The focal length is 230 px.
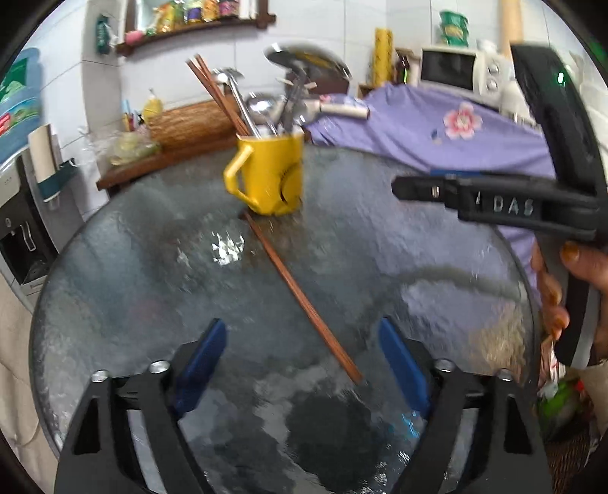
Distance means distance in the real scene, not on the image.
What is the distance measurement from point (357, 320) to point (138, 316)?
204mm

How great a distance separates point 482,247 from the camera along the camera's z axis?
25.7 centimetres

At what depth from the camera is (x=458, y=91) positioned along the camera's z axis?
2.022ft

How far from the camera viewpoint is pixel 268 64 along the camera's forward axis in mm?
856

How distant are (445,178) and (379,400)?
149 mm

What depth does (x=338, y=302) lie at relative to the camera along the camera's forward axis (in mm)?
199

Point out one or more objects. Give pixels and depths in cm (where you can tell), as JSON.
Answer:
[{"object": "glass worktop", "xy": [125, 274]}, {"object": "yellow mug", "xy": [272, 173], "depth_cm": 26.3}]

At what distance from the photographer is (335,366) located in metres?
0.154

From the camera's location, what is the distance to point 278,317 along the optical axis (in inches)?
7.34

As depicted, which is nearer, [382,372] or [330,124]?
[382,372]

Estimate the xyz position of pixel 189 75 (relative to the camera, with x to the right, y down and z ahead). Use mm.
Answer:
(-539, -854, 754)

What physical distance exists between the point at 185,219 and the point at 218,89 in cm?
18.9

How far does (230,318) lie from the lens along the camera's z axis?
0.607 feet

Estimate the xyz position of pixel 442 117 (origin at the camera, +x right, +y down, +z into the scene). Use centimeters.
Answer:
(53.2, -52.8, 65.9)

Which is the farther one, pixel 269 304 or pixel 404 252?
pixel 404 252

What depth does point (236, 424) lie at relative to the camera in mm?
119

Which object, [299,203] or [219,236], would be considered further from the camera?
[299,203]

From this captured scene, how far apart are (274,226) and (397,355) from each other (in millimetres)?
225
